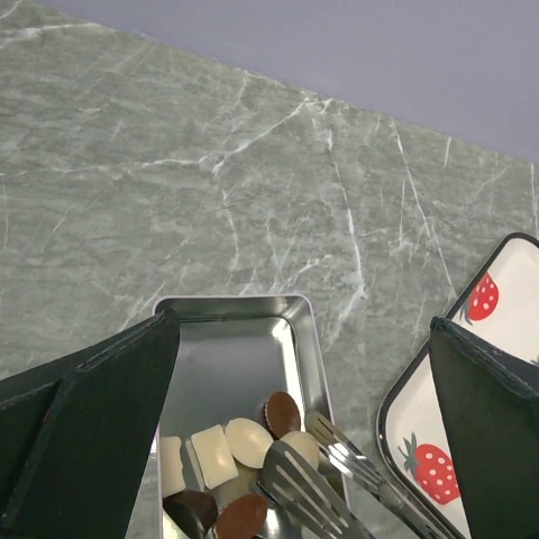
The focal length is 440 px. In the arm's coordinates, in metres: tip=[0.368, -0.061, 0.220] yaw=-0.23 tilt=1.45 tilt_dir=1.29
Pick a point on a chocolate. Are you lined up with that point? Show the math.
Chocolate: pixel (243, 444)
Where the gripper would land if lowered vertically: (205, 433)
Gap right in the image ≈ 0.026 m
Gap up in the image ≈ -0.004 m
Image right, in the arm's axes = (cos(yaw), sin(yaw)) = (cos(-0.23), sin(-0.23)) = (0.974, -0.228)
Image up, in the arm's axes = (-sin(yaw), cos(yaw)) = (0.228, 0.974)
Move = gap right × image right + gap up × image up = 0.026 × (0.974, -0.228) + (-0.004) × (0.228, 0.974) = (0.024, -0.010) m
New position = tip + move = (0.368, -0.061) + (0.024, -0.010) = (0.392, -0.071) m
Distance to move = √(0.024² + (-0.010)²) = 0.026 m
Lined up (within 0.02 m)? 0.026 ≥ 0.02, so no
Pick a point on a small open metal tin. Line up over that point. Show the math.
Small open metal tin: pixel (231, 303)
Where the gripper would land if lowered vertically: (205, 433)
Gap right in the image ≈ 0.003 m
Gap up in the image ≈ 0.091 m
Image right, in the arm's axes = (cos(yaw), sin(yaw)) = (cos(-0.23), sin(-0.23)) = (0.974, -0.228)
Image up, in the arm's axes = (-sin(yaw), cos(yaw)) = (0.228, 0.974)
Move = gap right × image right + gap up × image up = 0.003 × (0.974, -0.228) + 0.091 × (0.228, 0.974) = (0.024, 0.088) m
New position = tip + move = (0.368, -0.061) + (0.024, 0.088) = (0.392, 0.027) m
Distance to move = √(0.024² + 0.088²) = 0.091 m
Already lined up (within 0.02 m)? 0.091 ≥ 0.02, so no
